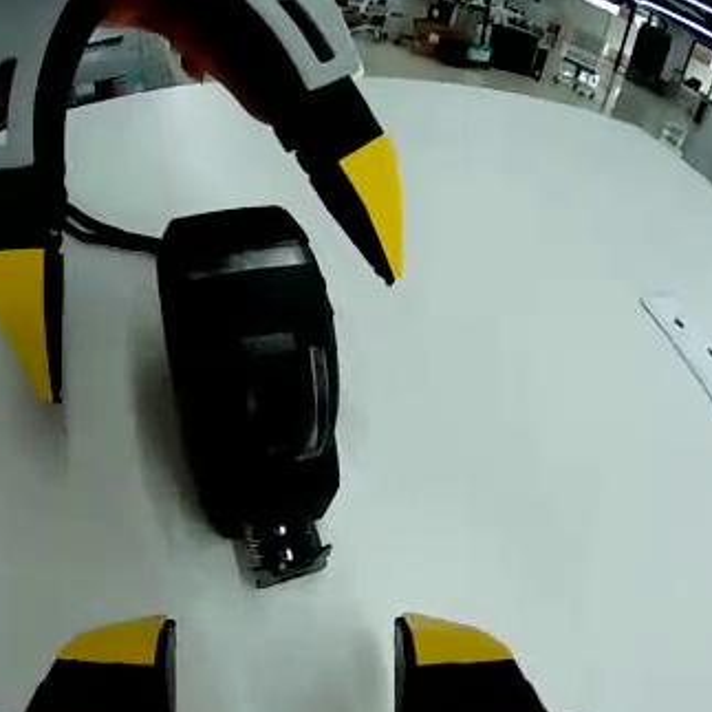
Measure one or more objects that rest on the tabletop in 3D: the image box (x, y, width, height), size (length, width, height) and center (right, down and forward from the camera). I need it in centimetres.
1. black electric hair clipper: [157, 207, 182, 379], [8.4, 4.0, 8.4], [-3.0, 1.7, 13.3] cm

